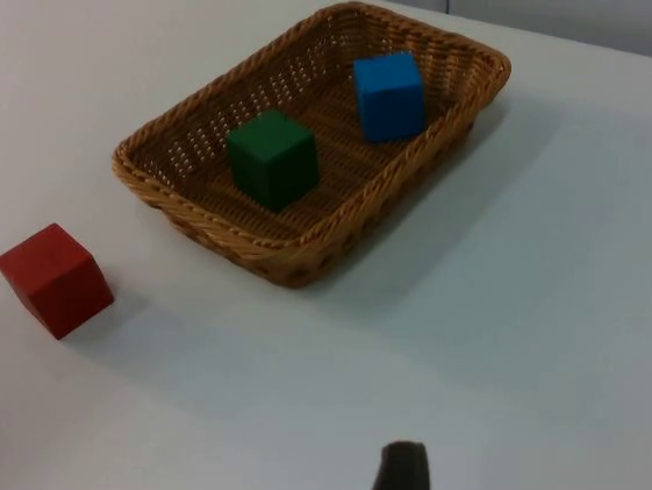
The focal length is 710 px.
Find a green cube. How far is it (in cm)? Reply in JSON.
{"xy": [272, 157], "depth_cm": 51.7}
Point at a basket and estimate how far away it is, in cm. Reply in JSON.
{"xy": [291, 250], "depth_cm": 45.0}
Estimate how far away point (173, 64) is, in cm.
71.9
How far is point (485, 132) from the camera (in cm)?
62.4
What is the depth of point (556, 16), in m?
0.74
